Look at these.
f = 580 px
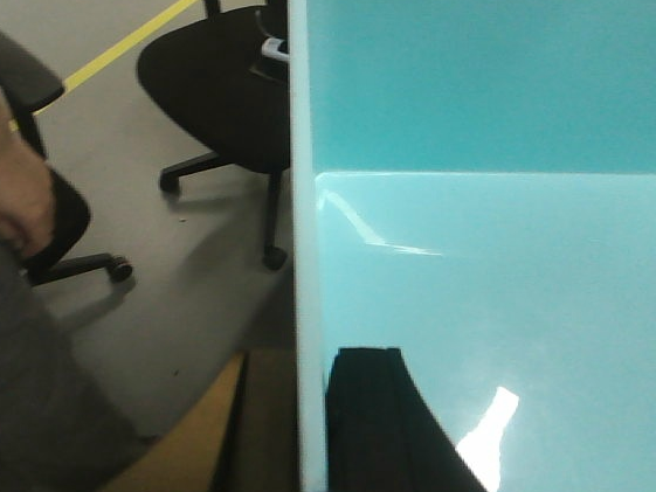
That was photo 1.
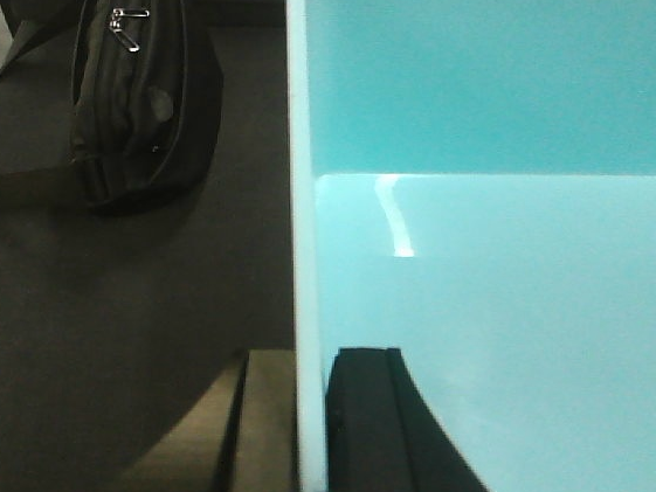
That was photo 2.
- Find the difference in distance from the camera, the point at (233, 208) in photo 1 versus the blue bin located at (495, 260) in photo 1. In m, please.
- 1.40 m
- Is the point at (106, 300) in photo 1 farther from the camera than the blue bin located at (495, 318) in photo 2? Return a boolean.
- True
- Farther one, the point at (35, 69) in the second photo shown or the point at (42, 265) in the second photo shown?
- The point at (35, 69) in the second photo shown
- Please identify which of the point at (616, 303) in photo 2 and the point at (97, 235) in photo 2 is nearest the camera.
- The point at (616, 303) in photo 2
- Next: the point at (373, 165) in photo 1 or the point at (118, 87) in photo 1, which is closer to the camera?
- The point at (373, 165) in photo 1
